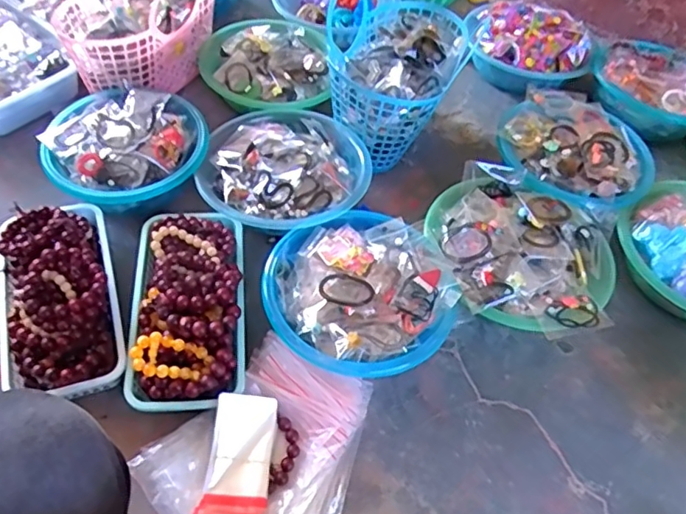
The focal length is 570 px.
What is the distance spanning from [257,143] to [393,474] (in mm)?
470

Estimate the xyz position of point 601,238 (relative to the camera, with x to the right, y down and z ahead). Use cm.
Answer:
(32.5, -2.3, 74.5)

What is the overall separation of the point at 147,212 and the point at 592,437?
622mm

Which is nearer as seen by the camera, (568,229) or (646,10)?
(568,229)

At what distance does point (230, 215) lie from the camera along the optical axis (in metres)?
0.74

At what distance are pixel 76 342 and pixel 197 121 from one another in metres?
0.36

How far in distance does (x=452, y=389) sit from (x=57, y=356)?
45.7 centimetres

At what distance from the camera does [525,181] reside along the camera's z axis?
80.7cm

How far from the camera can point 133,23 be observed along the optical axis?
0.82 meters

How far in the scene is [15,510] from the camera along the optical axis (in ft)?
1.12

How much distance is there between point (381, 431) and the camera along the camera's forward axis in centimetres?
65.7

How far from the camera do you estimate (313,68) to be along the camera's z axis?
90.3cm

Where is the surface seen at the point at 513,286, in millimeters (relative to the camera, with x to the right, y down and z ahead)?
(204, 36, 702)

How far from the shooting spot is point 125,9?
83.3cm

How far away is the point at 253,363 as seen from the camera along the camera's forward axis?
64.9 centimetres

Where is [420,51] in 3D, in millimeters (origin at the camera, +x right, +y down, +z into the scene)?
(113, -301, 849)

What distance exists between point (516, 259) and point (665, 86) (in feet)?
1.67

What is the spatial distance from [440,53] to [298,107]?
226mm

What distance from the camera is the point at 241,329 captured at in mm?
629

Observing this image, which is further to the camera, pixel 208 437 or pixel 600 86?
pixel 600 86

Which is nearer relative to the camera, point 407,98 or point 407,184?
point 407,98

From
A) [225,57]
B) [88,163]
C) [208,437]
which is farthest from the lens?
[225,57]

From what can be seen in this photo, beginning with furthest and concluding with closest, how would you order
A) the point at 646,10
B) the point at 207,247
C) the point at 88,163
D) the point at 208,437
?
the point at 646,10 → the point at 88,163 → the point at 207,247 → the point at 208,437
